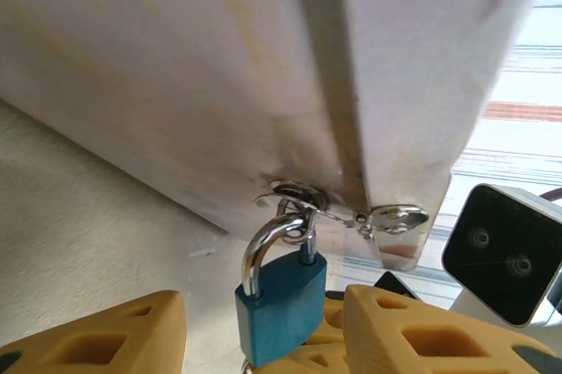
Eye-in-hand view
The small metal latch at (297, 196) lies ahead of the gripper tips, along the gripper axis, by 0.012 metres.
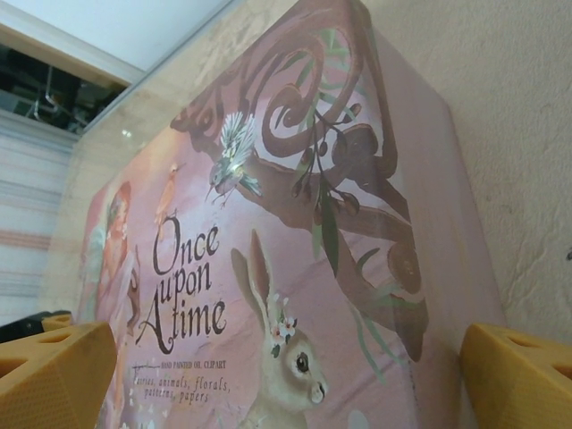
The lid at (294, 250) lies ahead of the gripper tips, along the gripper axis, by 0.011 metres.
